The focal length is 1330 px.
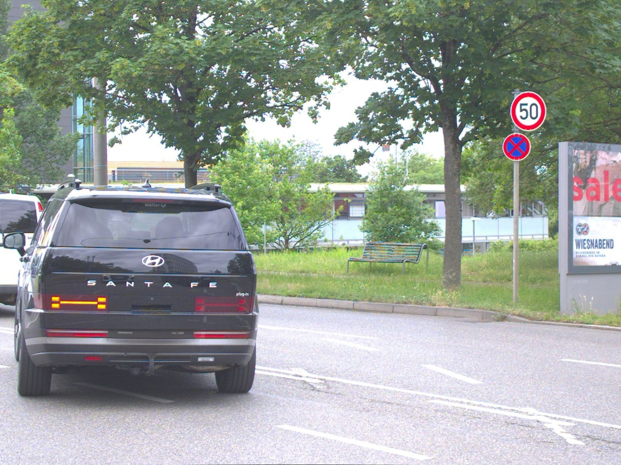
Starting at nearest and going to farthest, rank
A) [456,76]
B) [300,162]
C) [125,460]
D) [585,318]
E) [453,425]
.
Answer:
[125,460]
[453,425]
[585,318]
[456,76]
[300,162]

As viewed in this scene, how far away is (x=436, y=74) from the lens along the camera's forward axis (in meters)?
22.0

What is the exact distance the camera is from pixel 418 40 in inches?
864

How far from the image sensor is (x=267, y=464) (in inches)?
314

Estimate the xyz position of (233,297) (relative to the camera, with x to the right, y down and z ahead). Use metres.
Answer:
(-0.55, 0.46, 9.61)

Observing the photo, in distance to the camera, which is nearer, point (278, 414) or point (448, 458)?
point (448, 458)

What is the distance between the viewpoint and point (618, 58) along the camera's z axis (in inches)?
1028

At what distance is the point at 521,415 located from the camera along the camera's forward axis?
407 inches

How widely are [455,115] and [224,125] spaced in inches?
266

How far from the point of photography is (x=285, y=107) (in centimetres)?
3152

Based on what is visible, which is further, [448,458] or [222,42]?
[222,42]

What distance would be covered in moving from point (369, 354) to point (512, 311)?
5.29 m

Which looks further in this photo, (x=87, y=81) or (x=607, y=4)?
(x=87, y=81)

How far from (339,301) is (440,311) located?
8.86ft

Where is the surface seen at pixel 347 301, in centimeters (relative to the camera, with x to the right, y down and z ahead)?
(64, 118, 2285)

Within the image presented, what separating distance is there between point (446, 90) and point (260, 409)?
13.7 metres

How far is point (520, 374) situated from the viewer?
42.5 ft

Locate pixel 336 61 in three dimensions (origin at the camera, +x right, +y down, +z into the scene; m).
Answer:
(0.52, -3.48, 27.10)

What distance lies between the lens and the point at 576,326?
1869 cm

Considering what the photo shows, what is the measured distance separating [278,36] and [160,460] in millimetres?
20597

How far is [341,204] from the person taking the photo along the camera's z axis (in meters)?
75.4

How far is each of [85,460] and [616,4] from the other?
1762cm

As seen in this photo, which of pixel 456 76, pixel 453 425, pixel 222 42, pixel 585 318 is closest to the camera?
pixel 453 425
